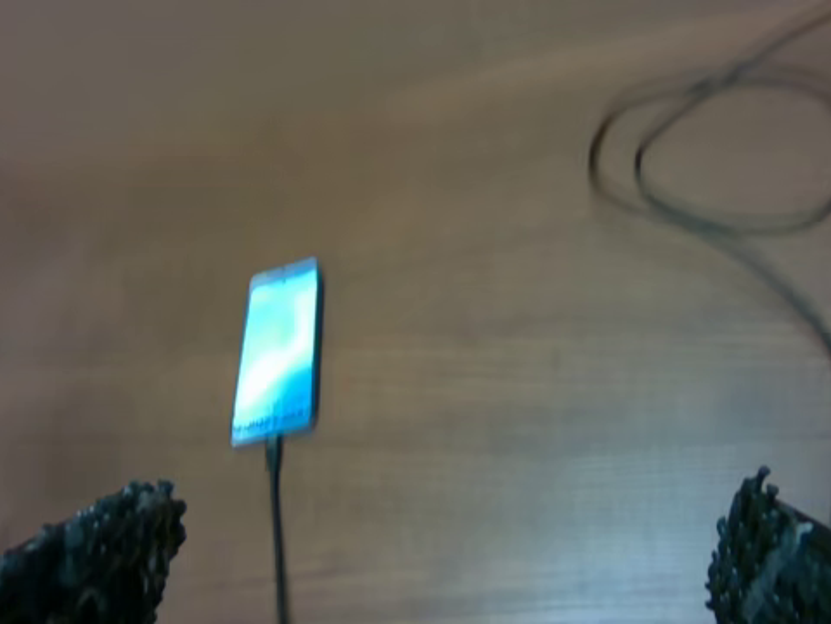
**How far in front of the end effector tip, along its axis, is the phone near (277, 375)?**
Approximately 0.33 m.

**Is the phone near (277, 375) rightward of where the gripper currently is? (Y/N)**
N.

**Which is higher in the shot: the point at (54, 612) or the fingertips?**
The fingertips.

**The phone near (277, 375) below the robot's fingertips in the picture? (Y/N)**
N.

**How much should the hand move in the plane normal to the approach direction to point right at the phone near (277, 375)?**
0.15 m left, 0.17 m down.

